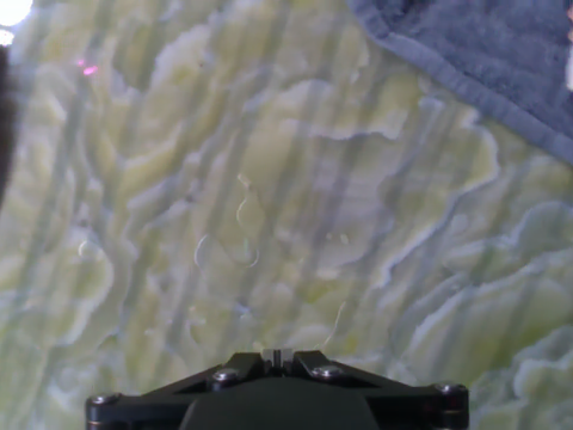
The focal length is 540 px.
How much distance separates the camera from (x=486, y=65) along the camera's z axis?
369 millimetres

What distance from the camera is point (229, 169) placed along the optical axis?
40.4 cm

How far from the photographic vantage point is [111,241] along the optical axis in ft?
1.361

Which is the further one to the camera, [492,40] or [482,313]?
[482,313]

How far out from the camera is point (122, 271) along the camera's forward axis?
0.416 m

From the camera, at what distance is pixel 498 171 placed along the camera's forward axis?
1.263 ft

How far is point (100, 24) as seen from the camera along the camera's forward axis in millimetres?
404

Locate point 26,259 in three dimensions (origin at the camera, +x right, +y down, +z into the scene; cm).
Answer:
(-20.3, 3.5, 42.3)

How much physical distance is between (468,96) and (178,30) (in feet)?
0.708

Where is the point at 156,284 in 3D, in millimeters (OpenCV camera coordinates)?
(-99, 53, 414)

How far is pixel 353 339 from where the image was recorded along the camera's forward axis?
40.2 cm

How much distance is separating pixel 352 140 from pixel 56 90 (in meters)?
0.227

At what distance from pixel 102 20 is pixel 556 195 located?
0.355 meters

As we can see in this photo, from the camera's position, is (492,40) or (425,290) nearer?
(492,40)

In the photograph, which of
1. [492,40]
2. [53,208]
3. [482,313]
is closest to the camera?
[492,40]

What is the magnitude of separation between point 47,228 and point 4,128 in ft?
0.273

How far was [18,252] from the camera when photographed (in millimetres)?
424

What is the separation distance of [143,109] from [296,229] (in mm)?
147

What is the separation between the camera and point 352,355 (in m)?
0.403

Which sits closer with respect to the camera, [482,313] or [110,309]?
[482,313]

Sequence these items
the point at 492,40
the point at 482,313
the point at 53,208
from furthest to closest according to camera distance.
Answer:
1. the point at 53,208
2. the point at 482,313
3. the point at 492,40

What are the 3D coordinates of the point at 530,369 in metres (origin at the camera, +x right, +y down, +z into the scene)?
(0.176, 0.111, 0.391)

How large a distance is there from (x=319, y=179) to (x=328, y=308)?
0.096 m
